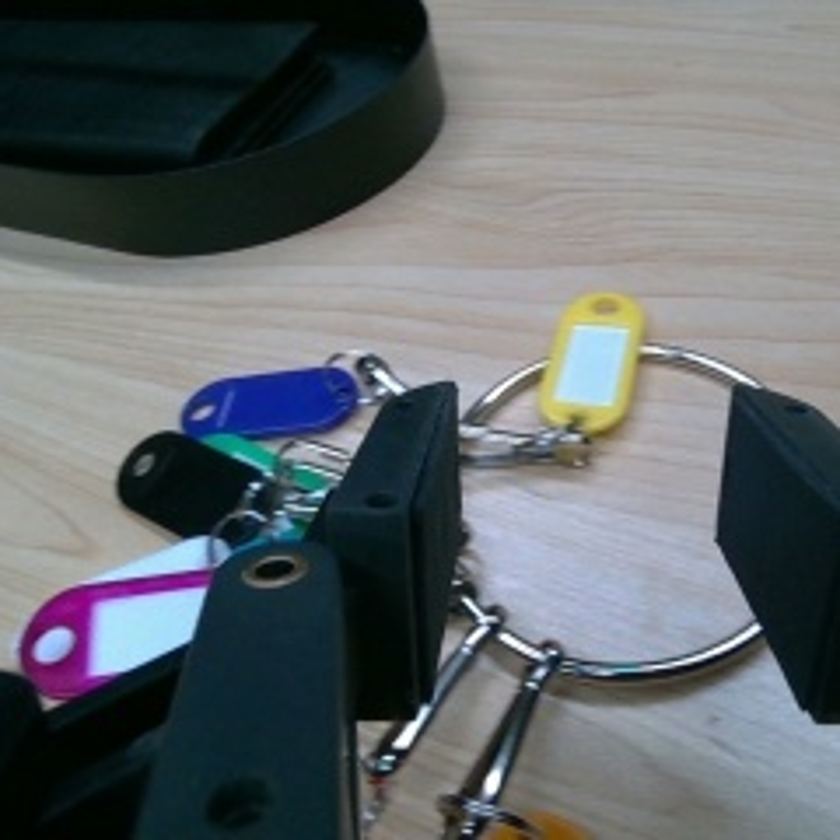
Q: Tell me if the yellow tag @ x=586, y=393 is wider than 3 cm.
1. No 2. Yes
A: 1
